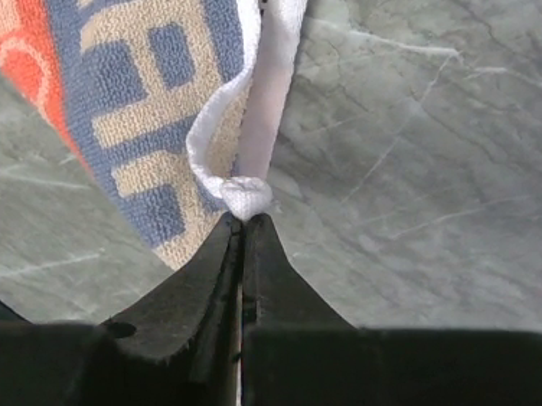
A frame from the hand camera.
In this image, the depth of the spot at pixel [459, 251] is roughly 20.7 cm.
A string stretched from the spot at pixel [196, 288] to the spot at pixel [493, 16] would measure 11.5 cm.
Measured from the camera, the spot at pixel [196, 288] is 9.4 cm away.
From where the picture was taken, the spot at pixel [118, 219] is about 24.4 cm away.
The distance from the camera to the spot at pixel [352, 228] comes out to 21.3 cm.
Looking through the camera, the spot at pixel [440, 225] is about 20.2 cm away.
